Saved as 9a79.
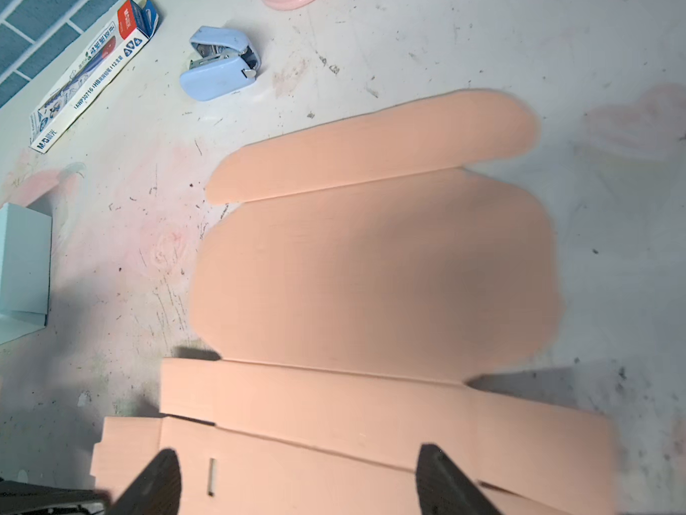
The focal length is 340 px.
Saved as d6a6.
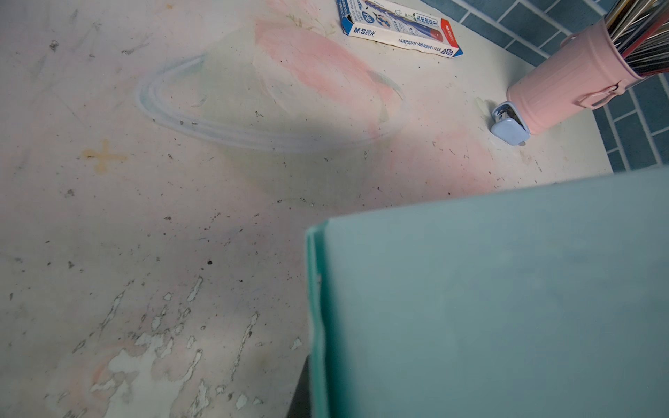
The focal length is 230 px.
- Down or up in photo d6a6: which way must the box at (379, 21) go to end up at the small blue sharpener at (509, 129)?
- down
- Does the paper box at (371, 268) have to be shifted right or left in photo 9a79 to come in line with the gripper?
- left
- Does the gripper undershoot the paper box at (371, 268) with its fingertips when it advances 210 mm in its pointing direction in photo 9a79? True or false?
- false
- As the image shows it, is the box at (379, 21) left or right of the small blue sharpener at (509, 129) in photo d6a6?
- left
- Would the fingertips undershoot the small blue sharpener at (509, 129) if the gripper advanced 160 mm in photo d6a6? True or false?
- true
